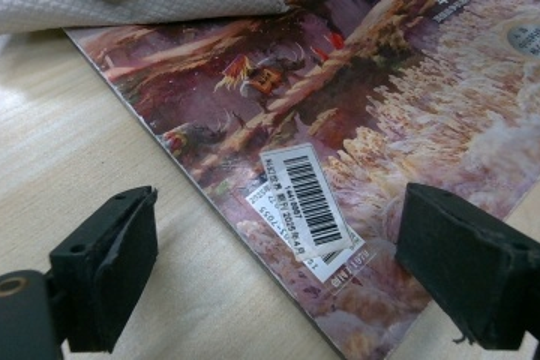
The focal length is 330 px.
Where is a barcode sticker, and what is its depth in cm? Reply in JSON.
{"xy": [318, 237], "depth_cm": 10.1}
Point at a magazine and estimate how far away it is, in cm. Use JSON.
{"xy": [326, 102], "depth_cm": 12.7}
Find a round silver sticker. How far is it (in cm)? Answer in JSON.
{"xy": [536, 41], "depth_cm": 14.9}
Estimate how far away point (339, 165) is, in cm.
11.4
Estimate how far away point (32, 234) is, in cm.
10.7
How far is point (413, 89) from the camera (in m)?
0.13
